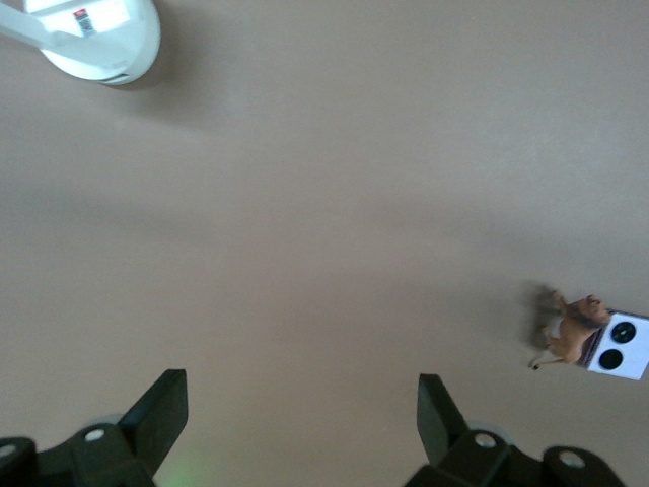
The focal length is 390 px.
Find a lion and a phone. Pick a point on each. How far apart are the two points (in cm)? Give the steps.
Lion: at (577, 329), depth ≈ 45.3 cm
Phone: at (619, 346), depth ≈ 48.9 cm
Difference in the image plane ≈ 8.1 cm
Depth difference = 48.9 - 45.3 = 3.6 cm
Distance = √(difference in the image plane² + depth difference²) = √(8.1² + 3.6²) = 8.9 cm
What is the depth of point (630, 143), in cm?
44.8
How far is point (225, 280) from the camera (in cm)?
49.7
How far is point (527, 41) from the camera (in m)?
0.42
